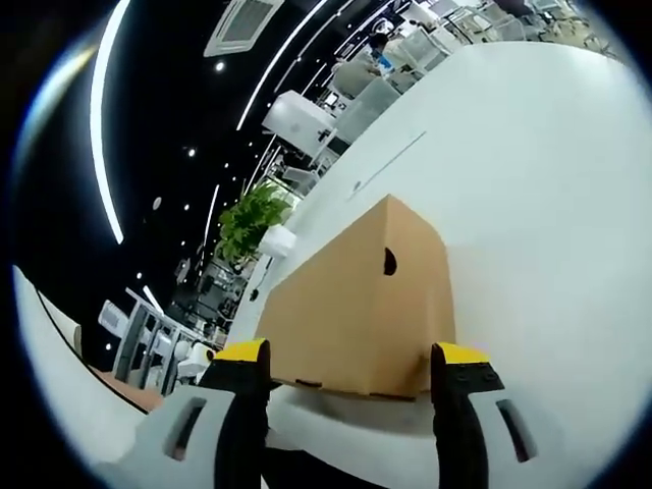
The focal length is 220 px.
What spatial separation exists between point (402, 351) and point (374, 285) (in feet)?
0.139

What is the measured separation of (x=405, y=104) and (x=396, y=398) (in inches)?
34.06

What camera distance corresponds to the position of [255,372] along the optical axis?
74 mm

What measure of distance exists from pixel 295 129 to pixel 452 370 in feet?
19.261

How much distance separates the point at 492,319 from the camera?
0.133 m

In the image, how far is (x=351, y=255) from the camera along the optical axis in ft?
0.548

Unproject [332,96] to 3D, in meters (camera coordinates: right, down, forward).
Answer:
(-0.278, -4.447, 5.096)

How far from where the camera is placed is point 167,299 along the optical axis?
148.76 inches

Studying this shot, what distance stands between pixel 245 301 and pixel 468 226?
1.554 metres

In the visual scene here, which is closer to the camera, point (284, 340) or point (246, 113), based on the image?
point (284, 340)

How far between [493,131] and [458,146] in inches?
2.68

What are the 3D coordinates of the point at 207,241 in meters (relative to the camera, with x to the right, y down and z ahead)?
(-3.720, -0.195, 5.087)

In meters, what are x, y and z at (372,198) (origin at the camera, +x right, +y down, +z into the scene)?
(0.066, -0.112, 0.461)

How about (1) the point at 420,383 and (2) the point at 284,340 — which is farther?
(2) the point at 284,340

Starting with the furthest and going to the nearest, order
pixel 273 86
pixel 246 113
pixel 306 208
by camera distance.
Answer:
pixel 273 86
pixel 246 113
pixel 306 208

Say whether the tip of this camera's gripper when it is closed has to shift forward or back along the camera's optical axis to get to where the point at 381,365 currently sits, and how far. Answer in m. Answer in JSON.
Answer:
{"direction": "back", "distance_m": 0.033}

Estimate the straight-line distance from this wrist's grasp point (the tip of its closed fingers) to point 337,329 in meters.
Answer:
0.015

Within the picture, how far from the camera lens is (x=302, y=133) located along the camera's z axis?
16.146 feet

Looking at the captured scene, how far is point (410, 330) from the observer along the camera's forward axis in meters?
0.116

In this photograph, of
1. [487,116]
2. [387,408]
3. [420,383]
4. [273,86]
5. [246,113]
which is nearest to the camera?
[420,383]

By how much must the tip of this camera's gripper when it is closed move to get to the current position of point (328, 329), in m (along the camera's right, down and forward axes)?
(-0.021, 0.000, 0.013)

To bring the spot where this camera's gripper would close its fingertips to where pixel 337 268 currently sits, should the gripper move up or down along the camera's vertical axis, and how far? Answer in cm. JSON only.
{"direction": "up", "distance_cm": 3.9}

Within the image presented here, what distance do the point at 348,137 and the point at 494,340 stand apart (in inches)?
52.98

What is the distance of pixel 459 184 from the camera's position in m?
0.241

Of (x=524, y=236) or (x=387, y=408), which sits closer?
(x=524, y=236)

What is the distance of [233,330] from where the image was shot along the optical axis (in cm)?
126.7

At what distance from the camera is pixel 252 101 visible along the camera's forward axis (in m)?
3.445
